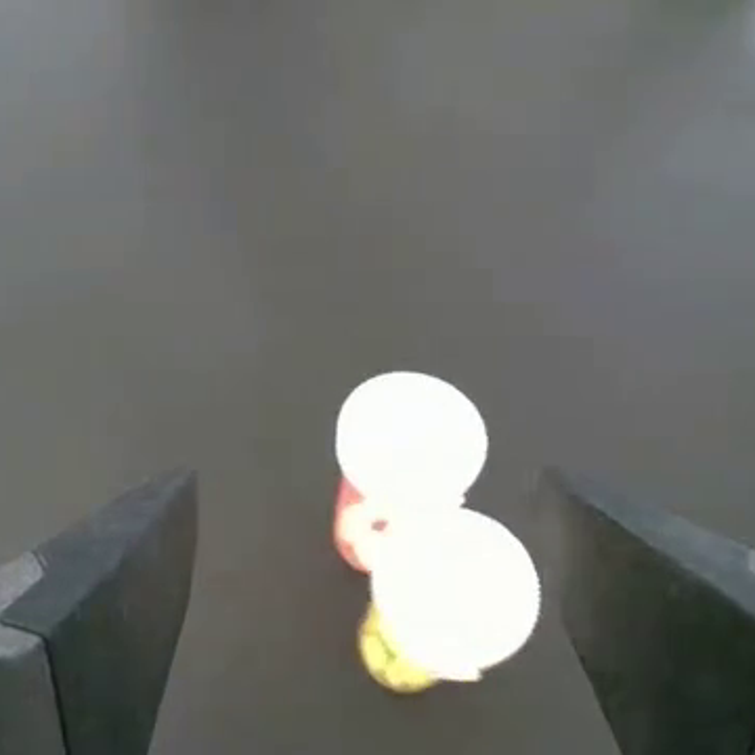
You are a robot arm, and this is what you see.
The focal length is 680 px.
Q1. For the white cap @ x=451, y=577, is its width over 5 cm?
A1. no

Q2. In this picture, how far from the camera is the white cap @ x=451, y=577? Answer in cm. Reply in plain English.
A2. That's 12.1 cm.

